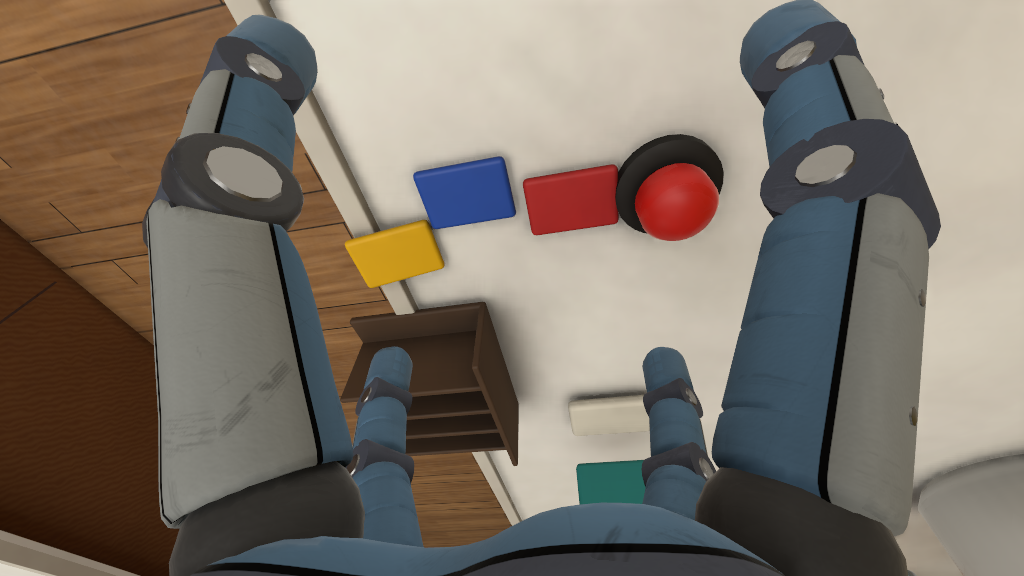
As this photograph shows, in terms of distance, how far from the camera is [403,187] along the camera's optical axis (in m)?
0.303

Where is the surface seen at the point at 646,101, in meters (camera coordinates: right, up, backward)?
(0.088, 0.122, -0.257)

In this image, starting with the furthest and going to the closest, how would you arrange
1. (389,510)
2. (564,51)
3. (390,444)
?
(564,51)
(390,444)
(389,510)

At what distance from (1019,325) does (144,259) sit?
89.60 inches

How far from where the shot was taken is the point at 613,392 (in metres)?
0.477

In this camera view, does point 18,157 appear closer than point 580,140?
No

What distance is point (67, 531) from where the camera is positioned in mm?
1514

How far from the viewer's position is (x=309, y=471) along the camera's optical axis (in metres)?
0.045

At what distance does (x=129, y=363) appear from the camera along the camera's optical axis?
1794 mm

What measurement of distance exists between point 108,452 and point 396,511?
2395mm

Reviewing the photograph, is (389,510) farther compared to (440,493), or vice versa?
(440,493)

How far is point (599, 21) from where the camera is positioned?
0.229 m

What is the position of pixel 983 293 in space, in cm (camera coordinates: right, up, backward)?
(43.0, -0.5, -35.8)

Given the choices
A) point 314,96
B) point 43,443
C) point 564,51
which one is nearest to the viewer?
point 564,51

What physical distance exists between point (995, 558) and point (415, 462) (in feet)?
8.720

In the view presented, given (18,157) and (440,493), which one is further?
(440,493)

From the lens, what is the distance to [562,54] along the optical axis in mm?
240

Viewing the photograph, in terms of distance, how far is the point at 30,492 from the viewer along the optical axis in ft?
4.685

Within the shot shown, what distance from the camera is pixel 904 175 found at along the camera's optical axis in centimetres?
5.0

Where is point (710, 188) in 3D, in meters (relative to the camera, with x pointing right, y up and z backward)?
(0.128, 0.064, -0.253)

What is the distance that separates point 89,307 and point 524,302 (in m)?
2.227

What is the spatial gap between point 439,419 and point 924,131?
1.484 ft

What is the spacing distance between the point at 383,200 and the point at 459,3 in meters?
0.146
